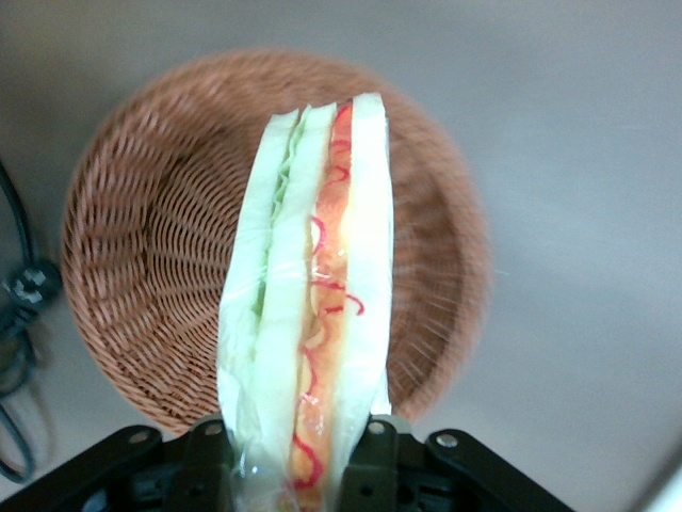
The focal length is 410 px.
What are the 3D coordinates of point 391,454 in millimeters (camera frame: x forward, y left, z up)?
(103, -12, -49)

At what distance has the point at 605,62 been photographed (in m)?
0.292

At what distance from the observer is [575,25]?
0.287 m

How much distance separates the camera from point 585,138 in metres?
0.305

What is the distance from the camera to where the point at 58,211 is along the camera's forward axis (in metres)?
0.331

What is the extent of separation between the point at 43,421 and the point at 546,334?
0.456 m

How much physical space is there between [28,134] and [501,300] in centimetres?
39.5

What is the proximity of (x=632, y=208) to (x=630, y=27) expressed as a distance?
127mm

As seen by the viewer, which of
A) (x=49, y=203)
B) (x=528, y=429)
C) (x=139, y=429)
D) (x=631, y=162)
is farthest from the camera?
(x=528, y=429)

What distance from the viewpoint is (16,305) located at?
0.333m

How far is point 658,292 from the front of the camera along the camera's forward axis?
331 mm

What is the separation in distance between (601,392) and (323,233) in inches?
13.61

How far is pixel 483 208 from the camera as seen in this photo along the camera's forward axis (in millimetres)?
320

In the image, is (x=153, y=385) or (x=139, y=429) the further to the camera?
(x=153, y=385)

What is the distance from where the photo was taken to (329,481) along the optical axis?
100 mm

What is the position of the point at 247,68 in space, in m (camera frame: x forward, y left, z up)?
(0.252, 0.059, 0.118)

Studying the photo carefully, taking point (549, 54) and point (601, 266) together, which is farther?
point (601, 266)
